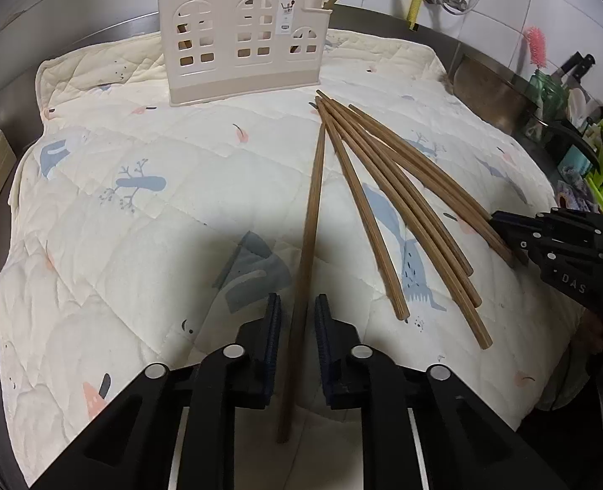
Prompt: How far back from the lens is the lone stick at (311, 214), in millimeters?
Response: 163 millimeters

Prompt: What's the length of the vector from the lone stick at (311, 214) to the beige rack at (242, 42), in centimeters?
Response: 20.3 centimeters

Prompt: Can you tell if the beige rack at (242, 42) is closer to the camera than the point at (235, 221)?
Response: no

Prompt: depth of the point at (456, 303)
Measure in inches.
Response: 5.3 inches

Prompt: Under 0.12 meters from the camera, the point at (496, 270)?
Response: no

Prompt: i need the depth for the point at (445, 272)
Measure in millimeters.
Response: 141 millimeters

